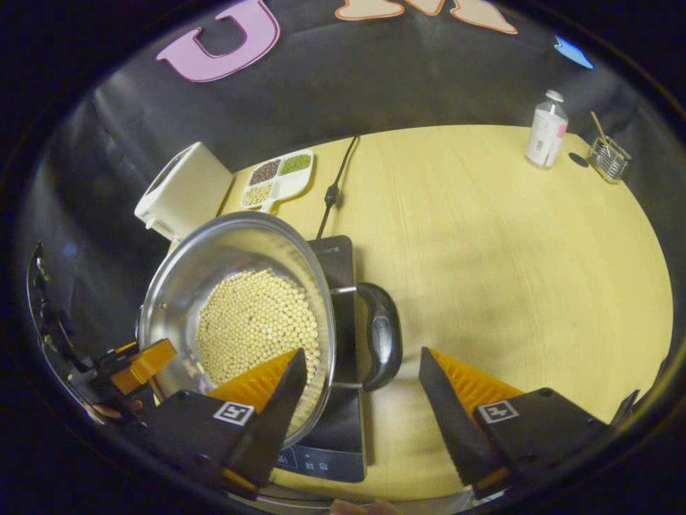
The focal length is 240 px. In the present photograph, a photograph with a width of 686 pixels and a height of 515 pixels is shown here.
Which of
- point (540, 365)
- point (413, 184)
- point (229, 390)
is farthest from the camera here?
point (413, 184)

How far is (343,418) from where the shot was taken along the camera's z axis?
0.179m

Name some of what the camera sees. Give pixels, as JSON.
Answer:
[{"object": "cord", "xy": [333, 187]}, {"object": "small wire basket", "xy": [608, 157]}, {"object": "bottle", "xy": [546, 129]}]

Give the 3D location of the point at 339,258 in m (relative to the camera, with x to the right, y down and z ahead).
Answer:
(-0.005, 0.001, 0.269)

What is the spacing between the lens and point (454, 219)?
0.305 metres

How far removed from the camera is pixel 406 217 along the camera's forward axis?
33.1cm

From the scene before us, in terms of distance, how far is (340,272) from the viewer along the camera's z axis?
259mm

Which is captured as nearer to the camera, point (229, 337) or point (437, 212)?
point (229, 337)

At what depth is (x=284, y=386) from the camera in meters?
0.099

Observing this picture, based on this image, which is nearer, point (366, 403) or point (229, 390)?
point (229, 390)

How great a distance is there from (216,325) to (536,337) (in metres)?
0.416

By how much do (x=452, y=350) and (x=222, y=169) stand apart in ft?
2.053

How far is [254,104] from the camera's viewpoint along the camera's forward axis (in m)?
0.357

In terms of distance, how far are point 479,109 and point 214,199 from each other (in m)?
0.655

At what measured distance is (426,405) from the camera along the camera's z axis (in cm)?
20.2

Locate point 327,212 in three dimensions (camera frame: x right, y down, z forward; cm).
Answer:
(-2.4, -7.7, 33.8)

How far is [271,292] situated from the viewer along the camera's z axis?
0.839ft

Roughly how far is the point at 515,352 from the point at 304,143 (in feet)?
1.993
